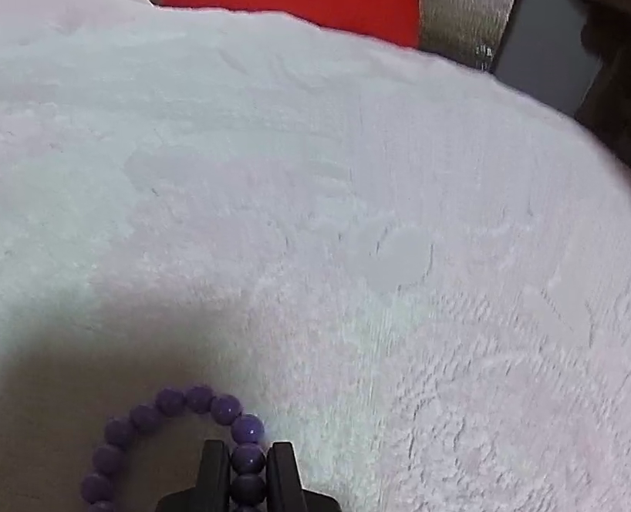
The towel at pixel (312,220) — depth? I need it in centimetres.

22.7 centimetres, roughly.

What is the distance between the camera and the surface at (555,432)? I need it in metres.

0.171 metres or so.

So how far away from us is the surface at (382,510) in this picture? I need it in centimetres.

That's 13.2 centimetres.

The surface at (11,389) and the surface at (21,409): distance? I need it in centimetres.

About 0.9 centimetres apart.

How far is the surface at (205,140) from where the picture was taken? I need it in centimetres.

I'd estimate 26.4 centimetres.

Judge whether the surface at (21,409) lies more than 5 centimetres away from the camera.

Yep

